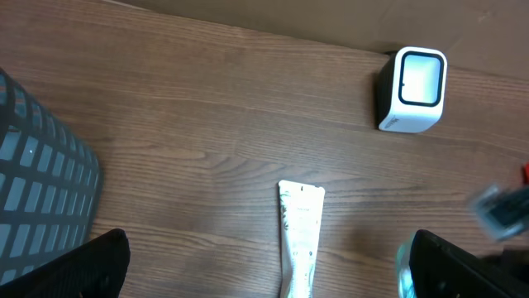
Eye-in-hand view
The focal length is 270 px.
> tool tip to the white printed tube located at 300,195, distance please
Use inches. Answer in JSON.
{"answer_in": 13.1}
